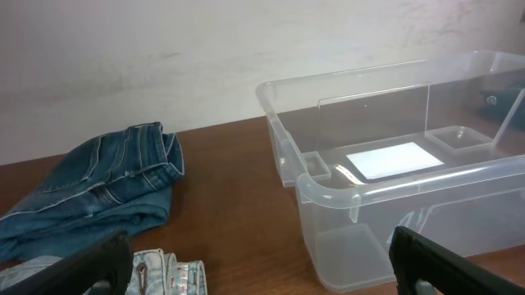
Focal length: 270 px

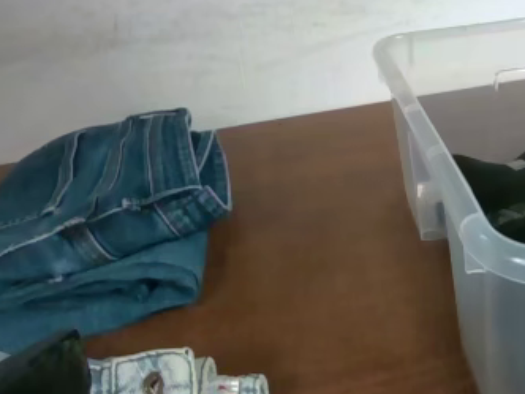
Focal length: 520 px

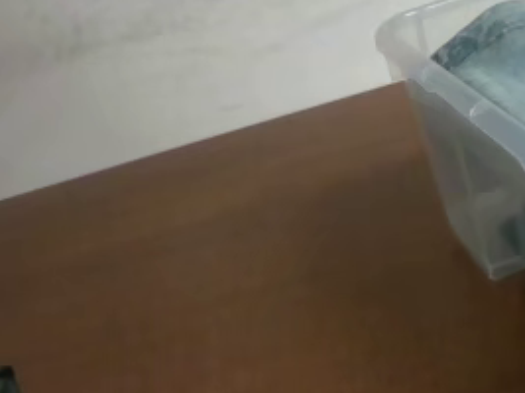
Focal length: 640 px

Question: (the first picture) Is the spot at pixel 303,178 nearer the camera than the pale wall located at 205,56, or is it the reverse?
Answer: spot at pixel 303,178

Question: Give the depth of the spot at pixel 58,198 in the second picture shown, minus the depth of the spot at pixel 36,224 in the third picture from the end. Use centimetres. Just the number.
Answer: 11.9

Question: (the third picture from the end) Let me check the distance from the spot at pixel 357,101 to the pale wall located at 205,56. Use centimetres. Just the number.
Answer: 31.8

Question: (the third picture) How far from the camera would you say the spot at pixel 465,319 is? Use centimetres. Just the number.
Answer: 33.6

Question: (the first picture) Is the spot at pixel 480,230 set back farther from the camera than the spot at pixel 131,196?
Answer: no

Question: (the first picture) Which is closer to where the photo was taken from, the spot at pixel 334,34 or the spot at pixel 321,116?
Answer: spot at pixel 321,116

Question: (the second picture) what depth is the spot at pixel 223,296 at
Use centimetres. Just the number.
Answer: 37.7

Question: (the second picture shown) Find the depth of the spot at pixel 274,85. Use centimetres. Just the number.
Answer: 60.4

